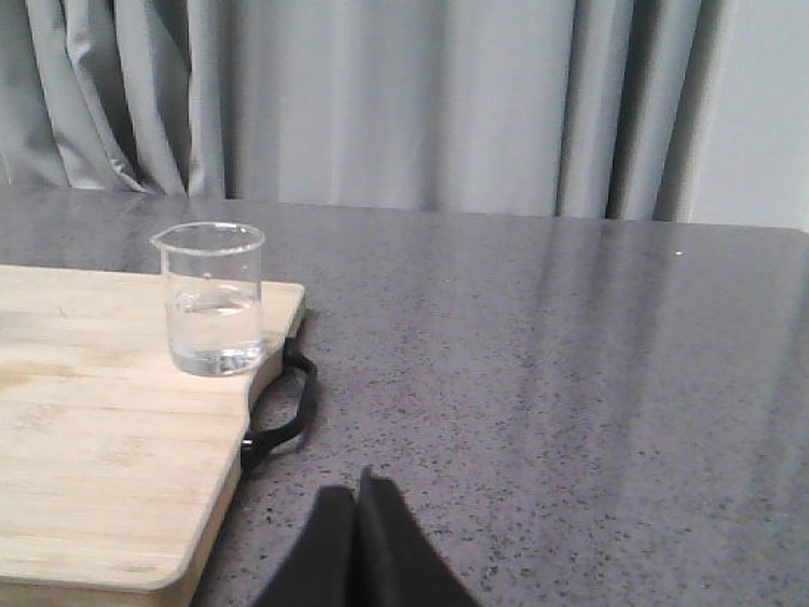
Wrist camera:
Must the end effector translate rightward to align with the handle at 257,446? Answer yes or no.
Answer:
no
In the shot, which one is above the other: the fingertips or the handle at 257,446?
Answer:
the handle at 257,446
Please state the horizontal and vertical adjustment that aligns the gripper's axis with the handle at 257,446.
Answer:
40 mm left, then 71 mm down
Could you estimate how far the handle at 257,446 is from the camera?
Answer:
289 mm
